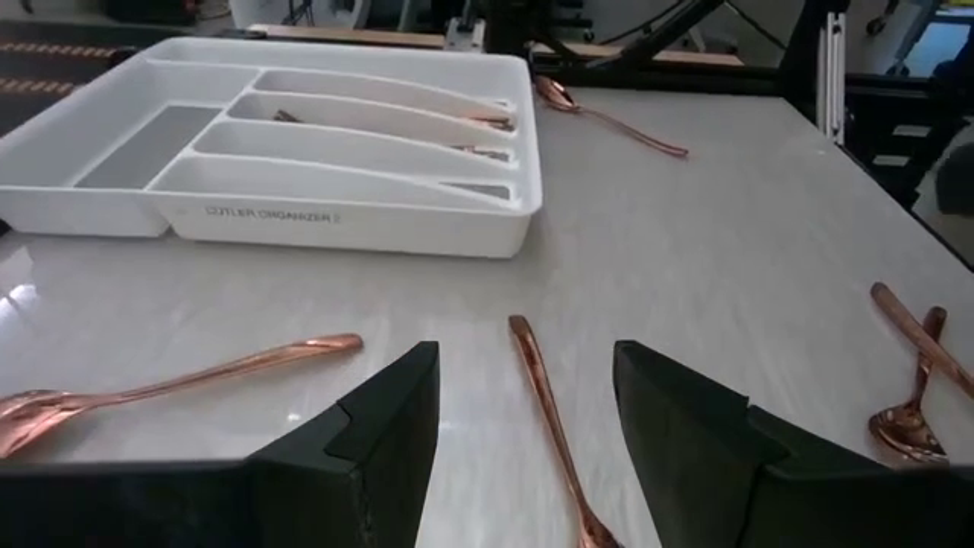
From the viewpoint of someone facing the lens, which side is the spoon at (35,410) on when compared to the slim copper utensil handle at (888,303), left or right? Return JSON.
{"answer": "right"}
If the robot turns its camera a little to the right, does the spoon at (35,410) move toward the middle of the view? Return JSON.
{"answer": "no"}
For 'the gripper does not have the slim copper utensil handle at (888,303) on its ___ side' to be accurate in the camera view, which word goes in the blank, left or right? Return JSON.
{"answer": "left"}
